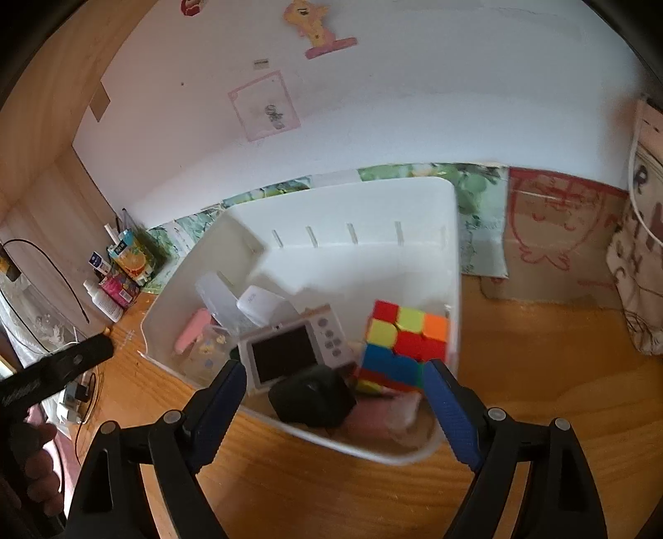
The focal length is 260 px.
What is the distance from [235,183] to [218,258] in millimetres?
109

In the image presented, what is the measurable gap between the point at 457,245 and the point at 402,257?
13.3cm

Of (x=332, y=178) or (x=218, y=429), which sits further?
(x=332, y=178)

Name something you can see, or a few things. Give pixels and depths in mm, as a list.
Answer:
- bin [364,248]: 320 mm
- cube [404,346]: 155 mm

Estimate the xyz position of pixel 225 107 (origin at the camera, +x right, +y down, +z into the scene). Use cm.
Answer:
(-12.8, -21.6, 21.8)

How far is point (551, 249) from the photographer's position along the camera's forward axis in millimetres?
222

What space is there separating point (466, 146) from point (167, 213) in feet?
1.643

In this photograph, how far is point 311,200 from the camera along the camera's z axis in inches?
11.67

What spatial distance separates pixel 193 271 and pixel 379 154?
0.270 metres

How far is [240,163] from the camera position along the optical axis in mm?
282

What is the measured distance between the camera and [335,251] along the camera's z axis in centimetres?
33.6

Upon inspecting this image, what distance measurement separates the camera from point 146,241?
1.682ft

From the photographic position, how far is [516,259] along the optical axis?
0.234 metres

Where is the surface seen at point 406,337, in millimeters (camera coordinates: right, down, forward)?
(45, 28, 158)

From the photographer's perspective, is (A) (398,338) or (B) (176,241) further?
(B) (176,241)

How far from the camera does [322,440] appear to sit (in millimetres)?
113

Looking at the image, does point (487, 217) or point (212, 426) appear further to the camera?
point (487, 217)

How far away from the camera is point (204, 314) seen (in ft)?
0.944
